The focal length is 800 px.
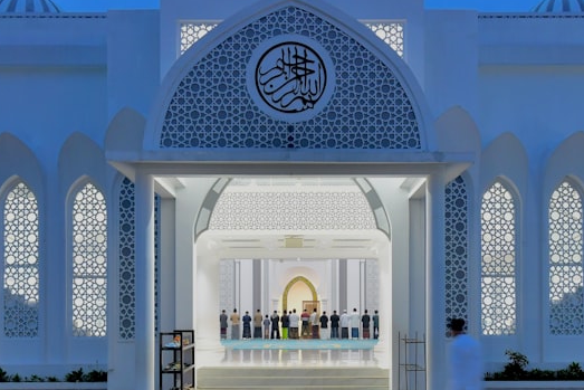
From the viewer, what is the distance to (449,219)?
12.5 meters

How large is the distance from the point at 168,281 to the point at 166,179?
171 cm

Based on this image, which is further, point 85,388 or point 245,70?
point 85,388

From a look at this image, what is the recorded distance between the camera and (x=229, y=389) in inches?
494

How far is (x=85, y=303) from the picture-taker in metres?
13.7

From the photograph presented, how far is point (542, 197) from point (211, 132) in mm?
6370

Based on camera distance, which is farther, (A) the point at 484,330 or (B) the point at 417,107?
(A) the point at 484,330

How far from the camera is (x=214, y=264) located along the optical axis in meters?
20.8

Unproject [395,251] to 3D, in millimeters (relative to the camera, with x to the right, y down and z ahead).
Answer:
(1600, 878, 12297)

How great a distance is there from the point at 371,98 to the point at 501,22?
5.00m

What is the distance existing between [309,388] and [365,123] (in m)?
4.48

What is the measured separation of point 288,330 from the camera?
86.6ft

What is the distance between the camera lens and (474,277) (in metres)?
12.4

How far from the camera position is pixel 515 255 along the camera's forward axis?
13.7 metres

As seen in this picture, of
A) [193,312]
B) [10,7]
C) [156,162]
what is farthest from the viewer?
[10,7]

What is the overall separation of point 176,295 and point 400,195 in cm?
378

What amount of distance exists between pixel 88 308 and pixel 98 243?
3.75 ft

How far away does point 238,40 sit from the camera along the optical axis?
34.5 ft

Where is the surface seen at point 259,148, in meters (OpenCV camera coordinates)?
(-0.41, -0.59, 10.24)

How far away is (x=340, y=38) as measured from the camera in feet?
34.5

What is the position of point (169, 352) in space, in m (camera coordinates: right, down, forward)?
(-1.87, 2.40, 12.10)

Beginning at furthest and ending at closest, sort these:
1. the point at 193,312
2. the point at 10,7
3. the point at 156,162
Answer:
the point at 10,7
the point at 193,312
the point at 156,162
